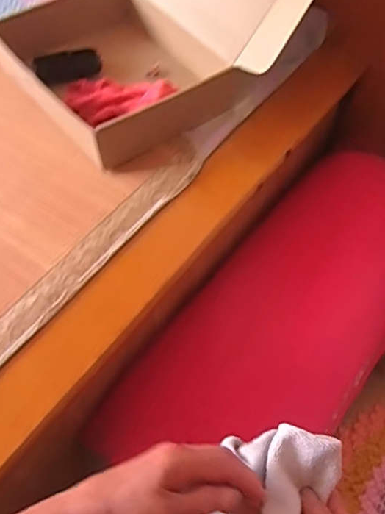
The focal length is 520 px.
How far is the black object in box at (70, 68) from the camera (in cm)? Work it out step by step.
Edges: (35, 74), (100, 59)
True size ≈ 11.6 cm
Size in the image = √((100 − 35)² + (74 − 59)²) = 67 px
Depth = focal length × true size ÷ size in the image = 520 × 11.6 ÷ 67 = 90.0 cm
